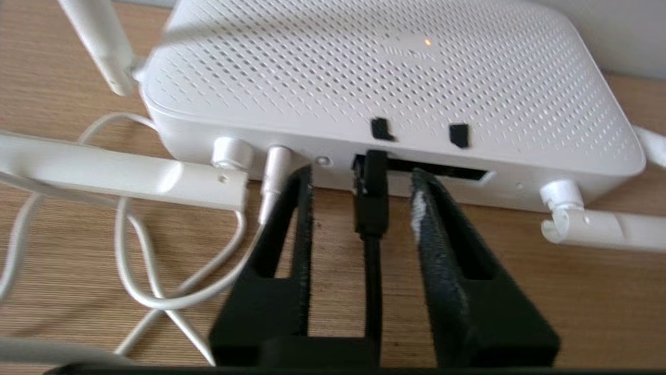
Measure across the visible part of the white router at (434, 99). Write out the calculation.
Physical size ≈ 22.3 cm
Edges: (71, 22), (640, 143)
Apparent size = √((640 - 71)² + (143 - 22)²) = 582 px
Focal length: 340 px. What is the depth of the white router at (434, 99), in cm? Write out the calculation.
Depth = focal length × physical size / apparent size = 340 × 22.3 / 582 = 13.0 cm
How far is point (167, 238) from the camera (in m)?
0.126
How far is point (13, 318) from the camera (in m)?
0.105
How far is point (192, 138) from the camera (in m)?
0.122
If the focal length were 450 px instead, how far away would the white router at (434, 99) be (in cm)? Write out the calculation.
Depth = focal length × physical size / apparent size = 450 × 22.3 / 582 = 17.2 cm
